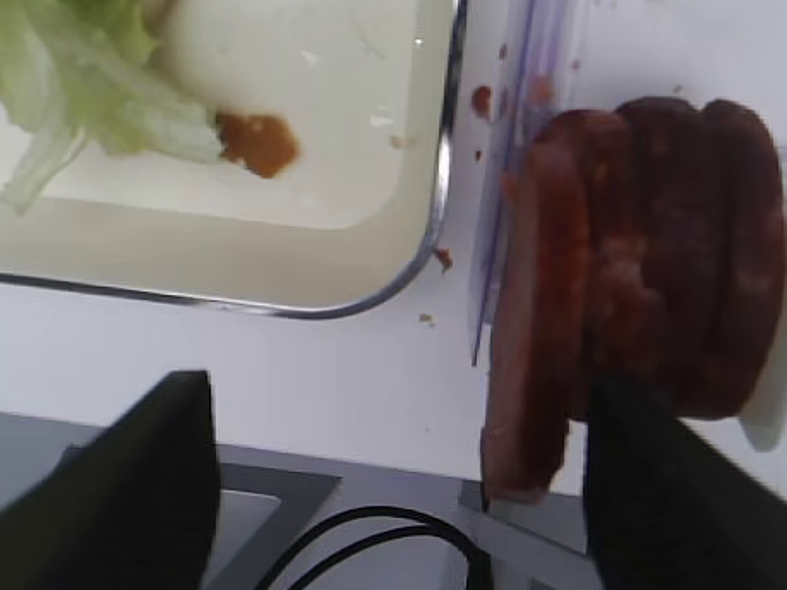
The distance separating the tray at column 316, row 14 from the fingertips is 4 inches.
